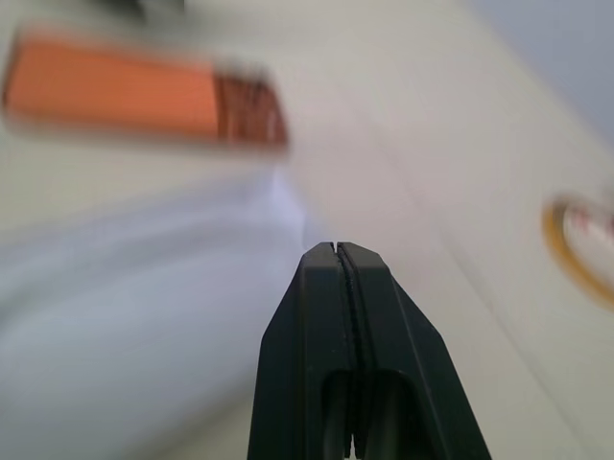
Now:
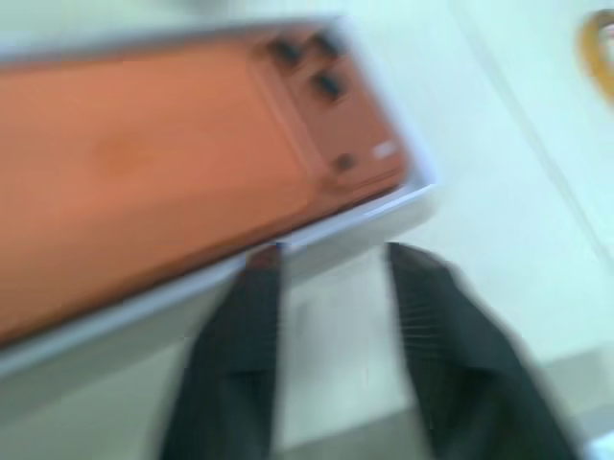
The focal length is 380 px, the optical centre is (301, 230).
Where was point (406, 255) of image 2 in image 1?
on the gripper
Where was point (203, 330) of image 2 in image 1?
on the gripper
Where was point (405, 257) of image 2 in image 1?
on the gripper
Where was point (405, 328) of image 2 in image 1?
on the gripper
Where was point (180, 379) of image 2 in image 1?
on the gripper
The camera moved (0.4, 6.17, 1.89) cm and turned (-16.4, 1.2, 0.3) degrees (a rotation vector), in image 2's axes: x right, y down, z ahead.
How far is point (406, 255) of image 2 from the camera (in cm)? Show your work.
Same point in image 1: it moves with the camera, so can't triangulate
Estimated depth ≈ 9.2 cm
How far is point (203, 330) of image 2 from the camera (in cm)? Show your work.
Same point in image 1: it moves with the camera, so can't triangulate
Estimated depth ≈ 7.0 cm
